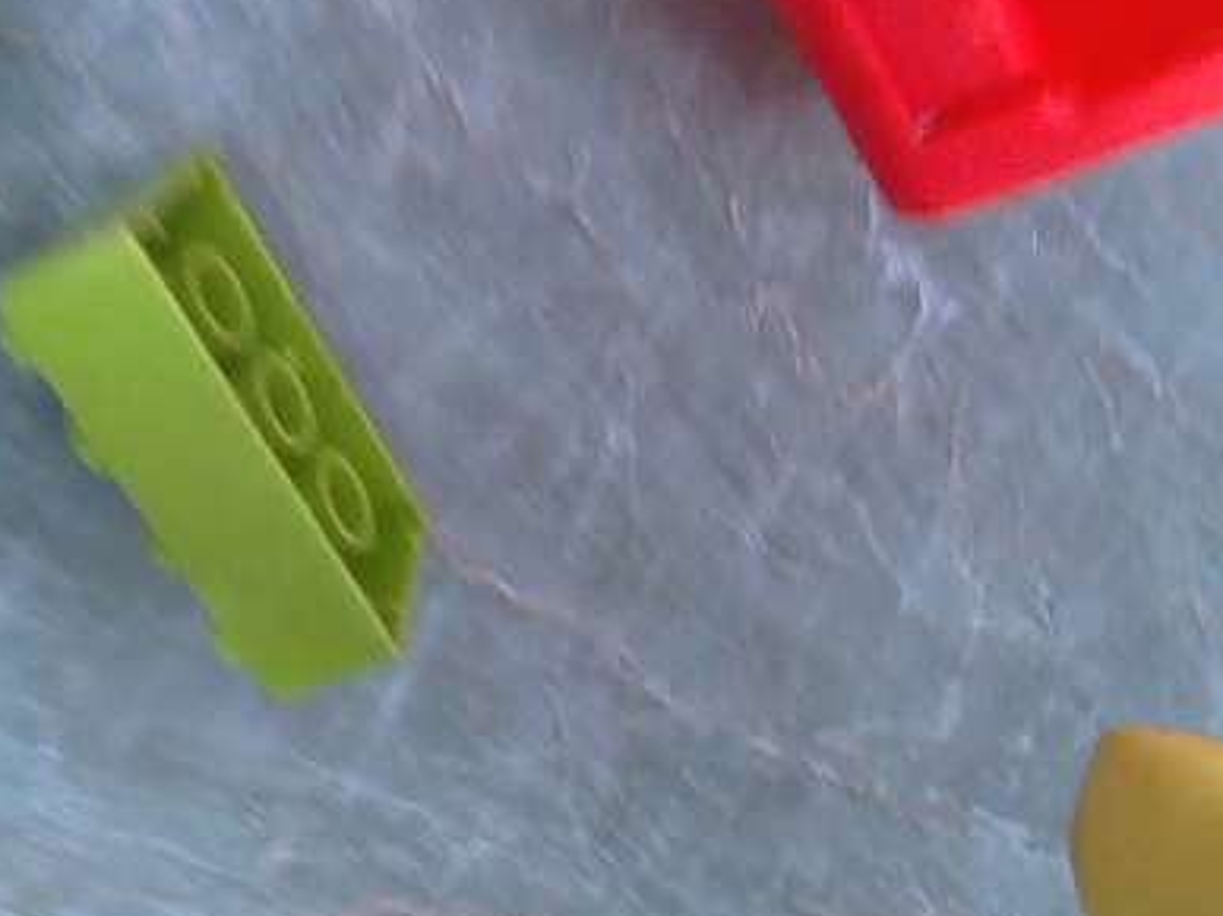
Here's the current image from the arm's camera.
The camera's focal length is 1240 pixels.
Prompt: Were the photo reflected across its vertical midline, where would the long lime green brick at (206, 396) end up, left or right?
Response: right

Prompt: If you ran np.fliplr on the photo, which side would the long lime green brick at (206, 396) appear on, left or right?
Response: right

